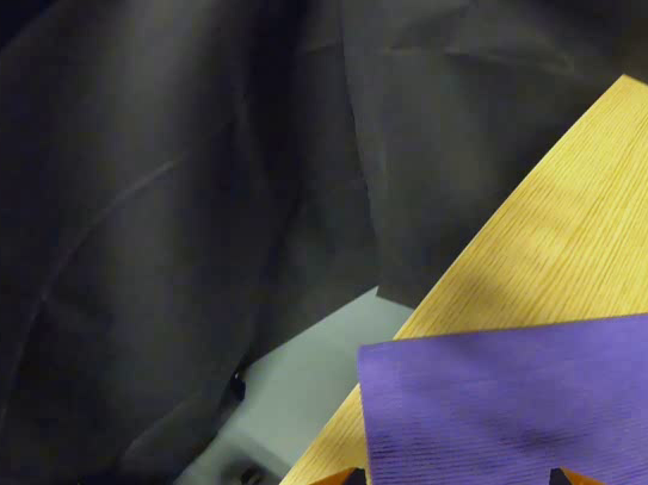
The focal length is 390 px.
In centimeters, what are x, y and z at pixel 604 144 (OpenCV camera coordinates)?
(23.3, -11.6, 26.6)

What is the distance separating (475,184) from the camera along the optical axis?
675mm

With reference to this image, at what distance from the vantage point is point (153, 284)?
1.973 ft

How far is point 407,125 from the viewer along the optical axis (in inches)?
26.85

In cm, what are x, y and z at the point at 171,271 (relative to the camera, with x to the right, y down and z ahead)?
(-26.6, 4.0, 62.2)

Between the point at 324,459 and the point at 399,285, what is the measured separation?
3.071 ft

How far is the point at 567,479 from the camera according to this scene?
87mm

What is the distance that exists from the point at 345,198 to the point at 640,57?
66.7cm

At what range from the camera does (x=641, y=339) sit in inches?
5.98

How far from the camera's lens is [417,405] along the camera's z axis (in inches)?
6.58

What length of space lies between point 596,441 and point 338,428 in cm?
13.5

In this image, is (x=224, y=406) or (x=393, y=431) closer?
(x=393, y=431)

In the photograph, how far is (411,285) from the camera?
3.407ft

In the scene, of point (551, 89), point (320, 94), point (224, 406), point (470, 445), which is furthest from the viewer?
point (224, 406)

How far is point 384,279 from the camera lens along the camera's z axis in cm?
109.2

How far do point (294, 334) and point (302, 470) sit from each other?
2.864 feet

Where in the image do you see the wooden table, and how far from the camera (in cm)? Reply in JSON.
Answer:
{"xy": [604, 230], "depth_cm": 21.0}

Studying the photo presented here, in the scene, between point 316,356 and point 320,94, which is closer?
point 320,94
